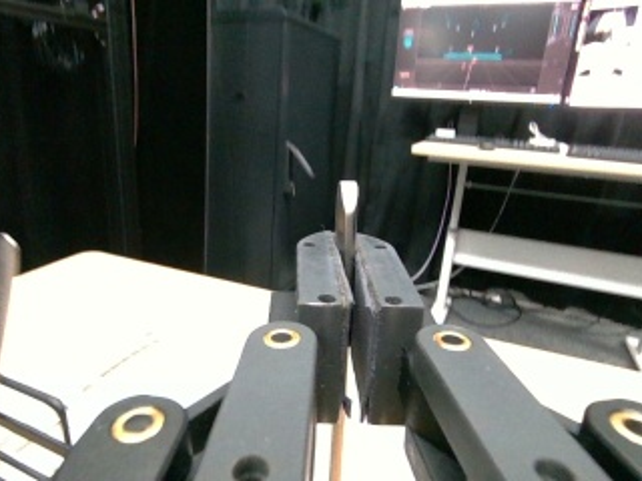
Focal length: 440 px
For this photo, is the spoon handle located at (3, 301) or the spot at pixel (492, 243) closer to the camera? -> spoon handle located at (3, 301)
